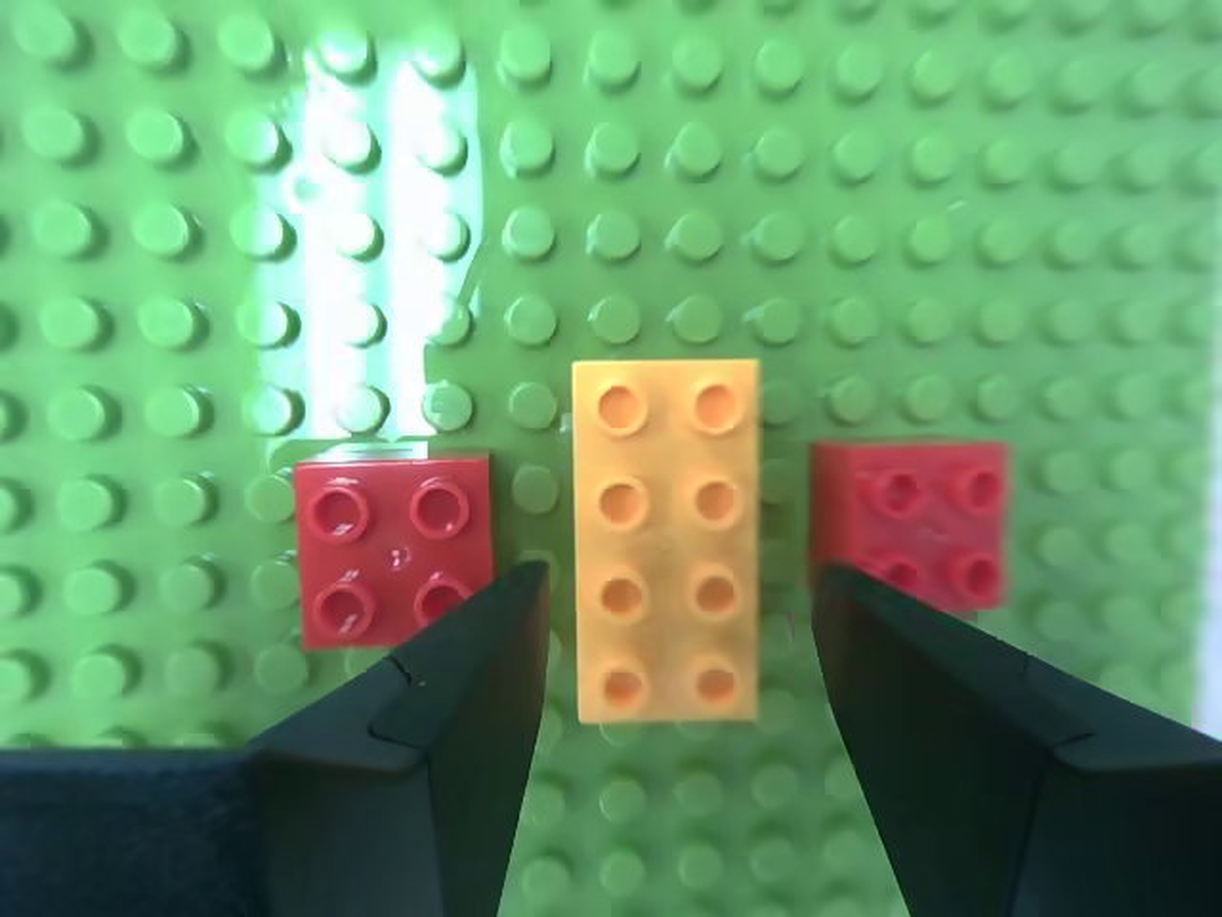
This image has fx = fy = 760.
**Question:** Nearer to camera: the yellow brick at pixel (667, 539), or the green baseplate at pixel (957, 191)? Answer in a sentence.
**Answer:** The nearer one is the yellow brick.

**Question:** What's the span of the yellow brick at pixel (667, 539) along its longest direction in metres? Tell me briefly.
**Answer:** close to 0.062 m

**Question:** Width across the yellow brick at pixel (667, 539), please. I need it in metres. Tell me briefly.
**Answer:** About 0.031 m across.

